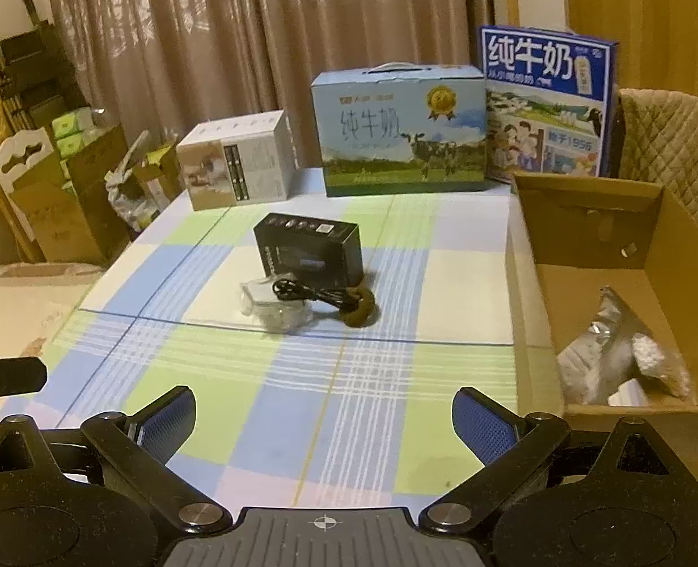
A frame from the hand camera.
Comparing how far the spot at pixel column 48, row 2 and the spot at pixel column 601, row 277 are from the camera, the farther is the spot at pixel column 48, row 2.
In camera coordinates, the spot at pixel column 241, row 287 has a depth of 49.5 cm.
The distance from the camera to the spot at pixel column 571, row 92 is 54.3 cm.
